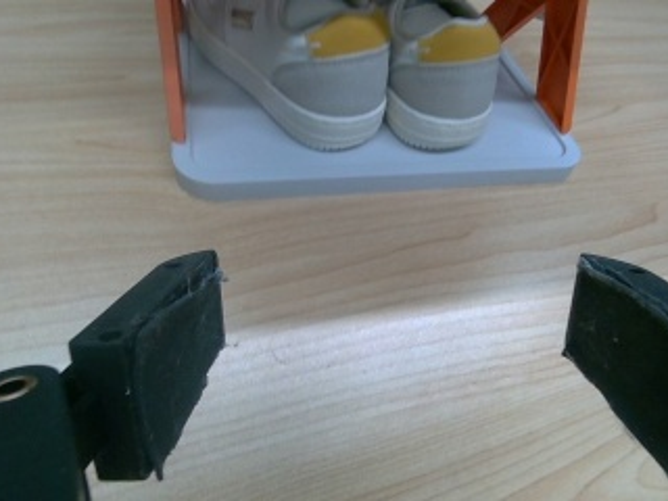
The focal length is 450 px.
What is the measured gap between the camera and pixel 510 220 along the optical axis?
9.82 inches

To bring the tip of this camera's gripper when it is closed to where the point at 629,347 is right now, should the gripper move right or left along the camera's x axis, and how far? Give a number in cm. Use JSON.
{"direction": "right", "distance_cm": 3.6}

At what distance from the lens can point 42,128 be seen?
0.799 ft

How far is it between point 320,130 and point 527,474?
18.3 centimetres

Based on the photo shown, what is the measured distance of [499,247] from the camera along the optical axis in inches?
9.30

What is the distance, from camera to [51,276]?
7.63 inches

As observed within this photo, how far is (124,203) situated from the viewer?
0.222m

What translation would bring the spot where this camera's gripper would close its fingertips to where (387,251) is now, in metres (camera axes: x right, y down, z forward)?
(0.013, -0.007, 0.112)

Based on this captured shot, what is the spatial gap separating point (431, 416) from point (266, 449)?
65 mm

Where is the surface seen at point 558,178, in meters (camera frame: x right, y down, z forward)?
(0.138, -0.044, 0.272)

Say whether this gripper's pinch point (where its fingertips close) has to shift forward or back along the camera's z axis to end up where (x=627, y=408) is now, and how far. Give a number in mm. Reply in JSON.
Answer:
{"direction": "back", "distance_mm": 38}

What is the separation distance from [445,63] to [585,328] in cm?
17.2

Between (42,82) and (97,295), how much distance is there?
15.4 cm

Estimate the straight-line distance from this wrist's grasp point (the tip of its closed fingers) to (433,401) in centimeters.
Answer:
9.1

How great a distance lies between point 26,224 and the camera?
20.7 centimetres

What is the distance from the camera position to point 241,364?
0.182m

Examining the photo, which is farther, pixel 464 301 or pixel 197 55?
pixel 197 55

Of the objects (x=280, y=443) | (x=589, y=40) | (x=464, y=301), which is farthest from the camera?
(x=589, y=40)

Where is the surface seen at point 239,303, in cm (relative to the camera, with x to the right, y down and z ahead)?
(-4.1, 2.3, 19.8)

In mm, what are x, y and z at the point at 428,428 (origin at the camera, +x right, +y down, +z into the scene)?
(37, 70, 175)

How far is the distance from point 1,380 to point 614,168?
1.092 feet

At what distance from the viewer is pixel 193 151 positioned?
236 mm

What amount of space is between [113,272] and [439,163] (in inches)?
6.84

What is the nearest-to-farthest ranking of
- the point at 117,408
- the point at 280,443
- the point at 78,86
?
the point at 117,408 → the point at 280,443 → the point at 78,86

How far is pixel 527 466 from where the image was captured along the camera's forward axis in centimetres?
17.1

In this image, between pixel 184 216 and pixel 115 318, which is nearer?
pixel 115 318

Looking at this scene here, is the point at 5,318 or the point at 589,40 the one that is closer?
the point at 5,318
